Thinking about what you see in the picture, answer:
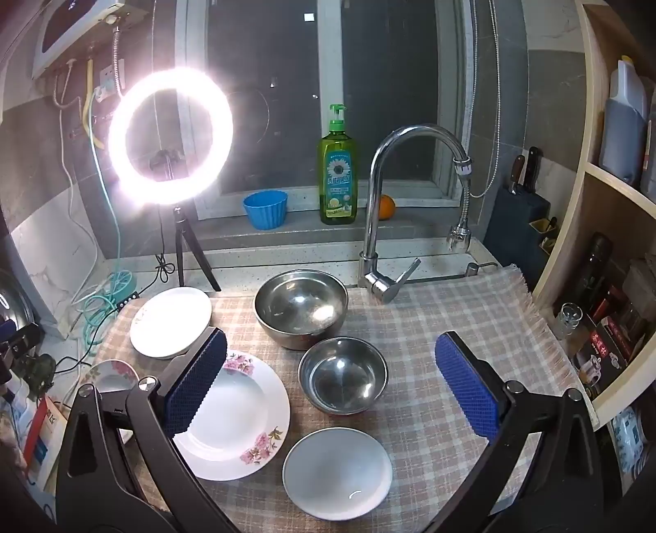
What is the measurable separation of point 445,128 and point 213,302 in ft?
2.49

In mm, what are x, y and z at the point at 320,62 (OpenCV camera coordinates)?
(-20, -472, 471)

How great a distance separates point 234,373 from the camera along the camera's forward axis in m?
0.32

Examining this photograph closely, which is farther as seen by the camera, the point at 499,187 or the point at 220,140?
the point at 499,187

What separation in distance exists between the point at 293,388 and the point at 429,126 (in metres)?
0.44

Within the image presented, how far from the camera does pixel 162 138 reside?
1.458 ft

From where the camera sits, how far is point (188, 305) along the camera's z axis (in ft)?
1.46

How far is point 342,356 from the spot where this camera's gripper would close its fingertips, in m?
0.22

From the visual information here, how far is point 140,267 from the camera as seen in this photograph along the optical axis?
0.59 metres

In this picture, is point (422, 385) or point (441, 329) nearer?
point (422, 385)

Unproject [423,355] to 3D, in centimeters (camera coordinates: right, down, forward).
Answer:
(15.0, 15.3, 36.1)

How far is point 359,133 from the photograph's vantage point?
0.60 m

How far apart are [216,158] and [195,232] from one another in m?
0.28

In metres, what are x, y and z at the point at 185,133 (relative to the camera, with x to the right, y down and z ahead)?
(-0.374, -0.327, 0.523)

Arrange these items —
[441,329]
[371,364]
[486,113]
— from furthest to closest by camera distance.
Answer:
[486,113], [441,329], [371,364]

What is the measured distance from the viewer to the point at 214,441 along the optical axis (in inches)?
9.47

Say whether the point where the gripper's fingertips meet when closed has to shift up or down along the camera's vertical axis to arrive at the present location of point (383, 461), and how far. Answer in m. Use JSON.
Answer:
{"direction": "down", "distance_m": 0.173}

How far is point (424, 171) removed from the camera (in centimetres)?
70.5

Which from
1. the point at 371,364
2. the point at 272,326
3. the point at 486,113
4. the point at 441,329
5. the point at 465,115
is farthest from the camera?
the point at 465,115

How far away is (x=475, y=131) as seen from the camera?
54.0 centimetres

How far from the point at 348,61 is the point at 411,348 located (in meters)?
0.65

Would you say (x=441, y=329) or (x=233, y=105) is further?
(x=233, y=105)

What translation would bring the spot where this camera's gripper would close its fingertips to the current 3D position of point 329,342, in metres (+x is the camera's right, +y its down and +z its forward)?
(0.000, 0.074, 0.195)

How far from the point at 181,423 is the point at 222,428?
0.911 feet

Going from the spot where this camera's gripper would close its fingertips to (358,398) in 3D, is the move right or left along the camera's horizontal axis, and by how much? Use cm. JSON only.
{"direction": "right", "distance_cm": 3.7}

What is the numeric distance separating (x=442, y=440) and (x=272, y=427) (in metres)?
0.22

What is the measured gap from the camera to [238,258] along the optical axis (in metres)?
0.60
